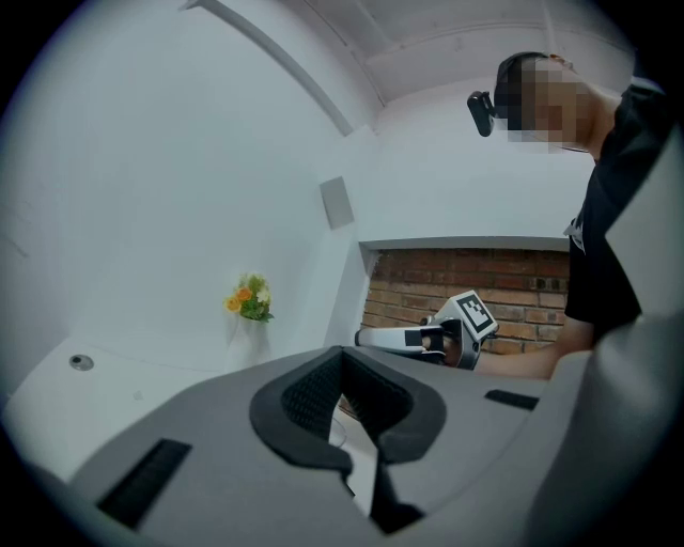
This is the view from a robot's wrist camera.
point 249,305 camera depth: 38.3 cm
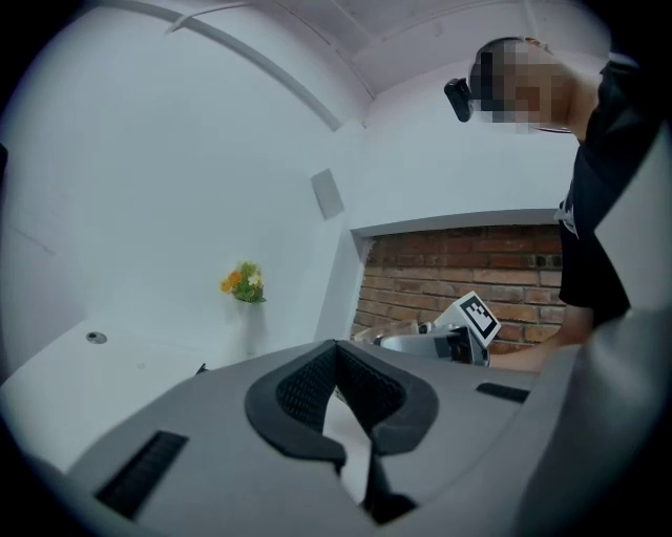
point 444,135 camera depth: 52.4 cm
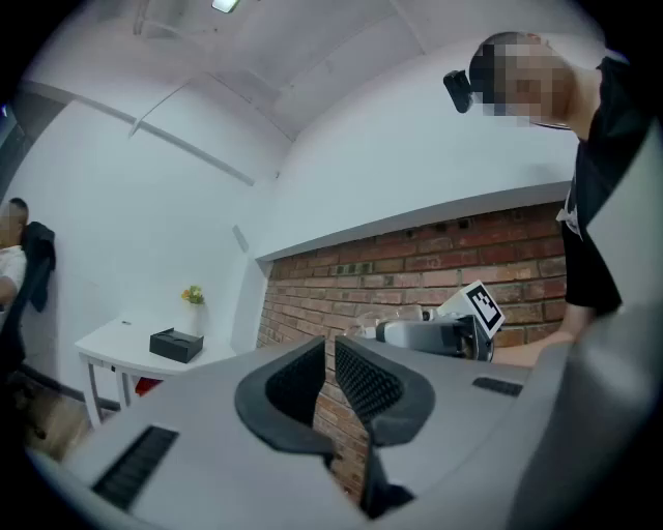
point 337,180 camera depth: 70.9 cm
